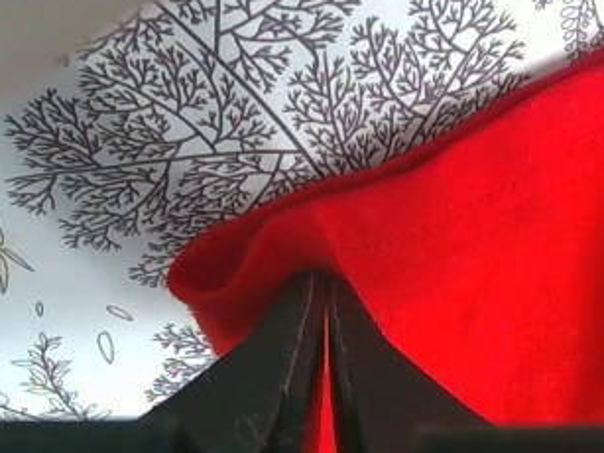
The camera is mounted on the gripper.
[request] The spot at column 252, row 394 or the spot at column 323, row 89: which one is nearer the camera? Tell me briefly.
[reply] the spot at column 252, row 394
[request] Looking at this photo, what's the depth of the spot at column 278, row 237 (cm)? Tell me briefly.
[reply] About 13.6 centimetres.
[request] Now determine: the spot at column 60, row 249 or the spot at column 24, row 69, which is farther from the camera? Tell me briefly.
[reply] The spot at column 60, row 249 sits farther back.
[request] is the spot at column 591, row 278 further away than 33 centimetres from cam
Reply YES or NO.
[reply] NO
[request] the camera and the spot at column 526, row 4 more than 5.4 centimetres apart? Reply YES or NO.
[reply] YES
